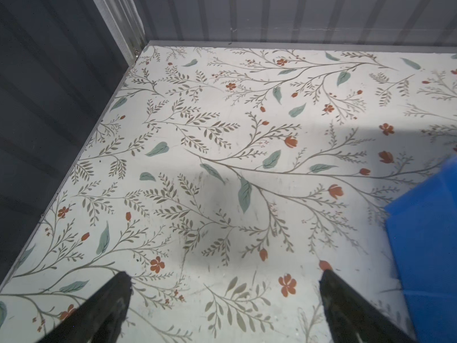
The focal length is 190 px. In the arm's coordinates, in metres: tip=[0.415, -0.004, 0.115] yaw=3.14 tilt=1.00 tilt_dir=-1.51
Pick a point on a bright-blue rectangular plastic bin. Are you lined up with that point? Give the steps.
Bright-blue rectangular plastic bin: at (443, 218)
Spot straight below the gripper: (232, 287)
Gap right in the picture ≈ 0.140 m
Gap up in the picture ≈ 0.032 m
Picture right, in the arm's axes = (cos(yaw), sin(yaw)) = (cos(3.14), sin(3.14)) = (-1.000, 0.002)
Picture up, in the arm's axes = (-sin(yaw), cos(yaw)) = (-0.002, -1.000)
Move = gap right * picture right + gap up * picture up = 0.140 * (-1.000, 0.002) + 0.032 * (-0.002, -1.000) = (-0.140, -0.032) m
Target = tip + move = (0.415, -0.004) + (-0.140, -0.032) = (0.275, -0.036) m
Distance to move = sqrt((-0.140)^2 + (-0.032)^2) = 0.144 m
Lined up (within 0.02 m)? 0.144 >= 0.02, so no
